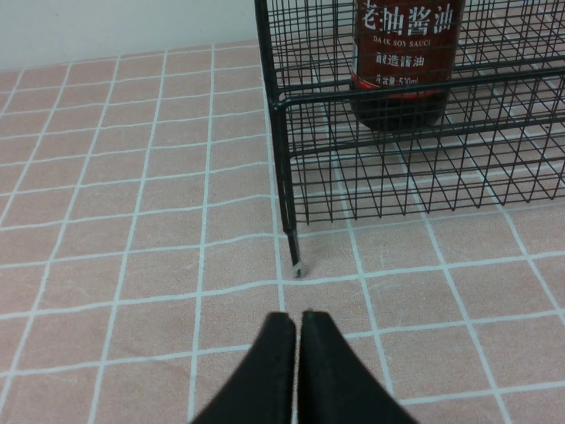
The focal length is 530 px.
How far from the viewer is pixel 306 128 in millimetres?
440

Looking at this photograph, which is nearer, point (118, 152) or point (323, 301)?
point (323, 301)

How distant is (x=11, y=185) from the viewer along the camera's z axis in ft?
1.353

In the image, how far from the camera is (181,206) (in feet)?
1.248

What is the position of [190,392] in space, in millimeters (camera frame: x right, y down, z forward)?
(-46, 91, 266)

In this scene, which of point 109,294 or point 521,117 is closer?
point 109,294

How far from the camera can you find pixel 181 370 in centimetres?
27.6

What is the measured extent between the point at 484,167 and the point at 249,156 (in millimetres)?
175

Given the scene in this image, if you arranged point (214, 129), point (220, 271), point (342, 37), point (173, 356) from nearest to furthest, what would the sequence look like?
point (173, 356) < point (220, 271) < point (214, 129) < point (342, 37)

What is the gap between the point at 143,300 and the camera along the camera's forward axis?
1.033 ft

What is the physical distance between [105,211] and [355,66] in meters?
0.200

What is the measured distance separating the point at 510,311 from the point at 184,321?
0.181m

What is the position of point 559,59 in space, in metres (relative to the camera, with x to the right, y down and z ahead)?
(0.245, -0.135, 0.473)

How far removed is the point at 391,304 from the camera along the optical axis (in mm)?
301

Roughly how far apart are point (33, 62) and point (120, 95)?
0.136 meters

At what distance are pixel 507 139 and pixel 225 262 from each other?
0.795 ft

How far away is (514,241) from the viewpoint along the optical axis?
333 mm

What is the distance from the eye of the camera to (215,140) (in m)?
0.444

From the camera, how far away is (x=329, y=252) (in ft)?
1.098

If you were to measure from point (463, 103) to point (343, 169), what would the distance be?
14.5 centimetres

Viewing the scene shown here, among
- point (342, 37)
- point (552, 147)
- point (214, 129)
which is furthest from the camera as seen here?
point (342, 37)

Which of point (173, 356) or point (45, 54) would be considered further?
point (45, 54)

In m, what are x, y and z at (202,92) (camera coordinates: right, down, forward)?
(-0.076, -0.114, 0.509)
